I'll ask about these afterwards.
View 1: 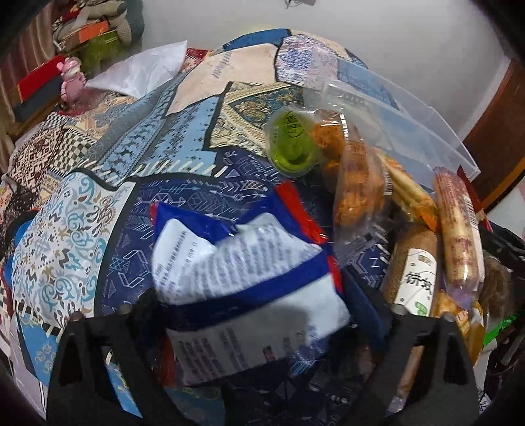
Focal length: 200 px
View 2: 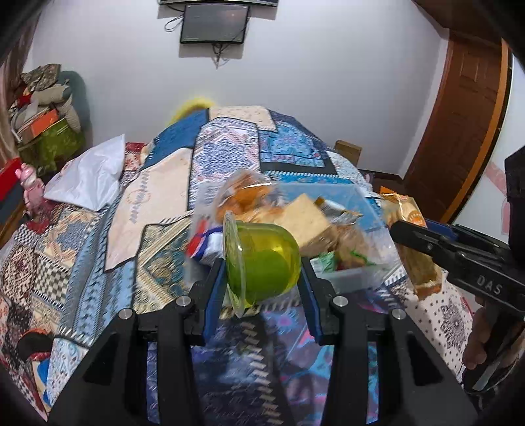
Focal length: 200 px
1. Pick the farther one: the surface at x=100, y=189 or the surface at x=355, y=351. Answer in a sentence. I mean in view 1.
Between the surface at x=100, y=189 and the surface at x=355, y=351, the more distant from the lens is the surface at x=100, y=189.
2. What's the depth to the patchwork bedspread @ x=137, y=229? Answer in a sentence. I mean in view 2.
The patchwork bedspread @ x=137, y=229 is at a depth of 29.3 cm.
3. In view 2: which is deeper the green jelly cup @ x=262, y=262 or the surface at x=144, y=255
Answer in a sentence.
Seen from the camera, of the green jelly cup @ x=262, y=262 and the surface at x=144, y=255 the further one is the surface at x=144, y=255.
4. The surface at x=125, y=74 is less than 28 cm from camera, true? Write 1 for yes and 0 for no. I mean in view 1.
0
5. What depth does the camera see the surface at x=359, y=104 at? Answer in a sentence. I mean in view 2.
From the lens, the surface at x=359, y=104 is about 132.9 cm away.
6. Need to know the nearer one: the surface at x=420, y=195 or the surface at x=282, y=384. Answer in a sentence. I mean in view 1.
Looking at the surface at x=420, y=195 and the surface at x=282, y=384, the camera sits closer to the surface at x=282, y=384.
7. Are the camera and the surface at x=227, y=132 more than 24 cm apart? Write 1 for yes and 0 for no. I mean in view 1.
0
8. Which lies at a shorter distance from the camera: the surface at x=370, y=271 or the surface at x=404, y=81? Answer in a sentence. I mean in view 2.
Looking at the surface at x=370, y=271 and the surface at x=404, y=81, what sits nearer the lens is the surface at x=370, y=271.
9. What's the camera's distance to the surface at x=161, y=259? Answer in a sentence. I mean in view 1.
The range from the camera to the surface at x=161, y=259 is 8.7 cm.
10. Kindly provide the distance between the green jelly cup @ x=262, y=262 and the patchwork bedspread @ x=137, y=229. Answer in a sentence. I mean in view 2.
The estimated distance from the patchwork bedspread @ x=137, y=229 to the green jelly cup @ x=262, y=262 is 29.4 cm.
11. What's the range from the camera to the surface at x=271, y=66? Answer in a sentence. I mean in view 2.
The distance from the camera to the surface at x=271, y=66 comes out to 108.1 cm.
